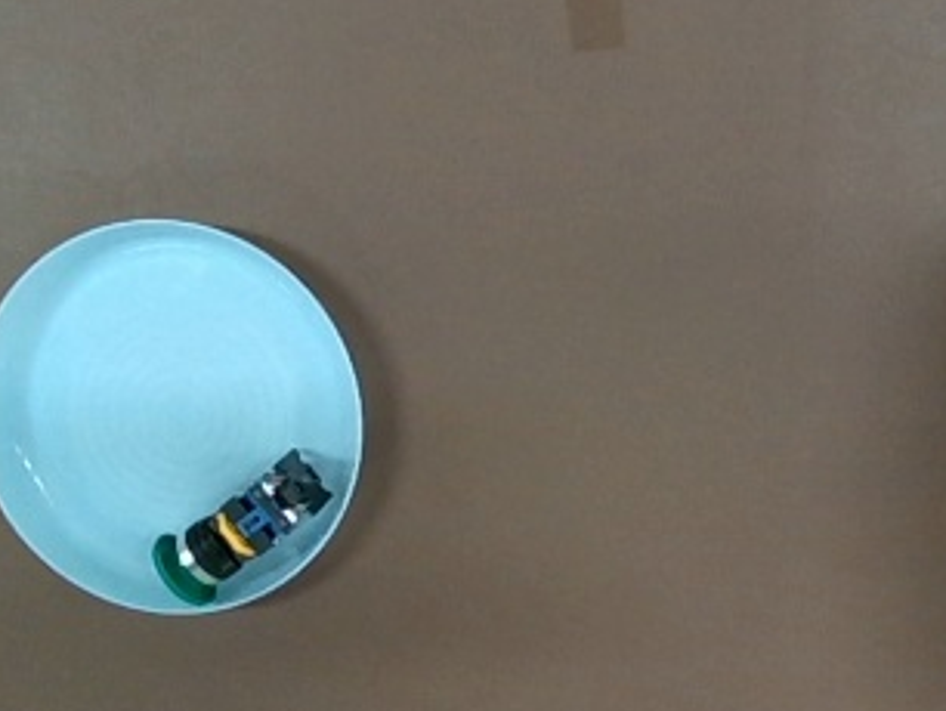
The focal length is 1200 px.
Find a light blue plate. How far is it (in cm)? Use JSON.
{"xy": [156, 363], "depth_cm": 55.8}
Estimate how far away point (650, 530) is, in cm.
55.6
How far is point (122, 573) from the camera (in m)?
0.567
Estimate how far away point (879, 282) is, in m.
0.533
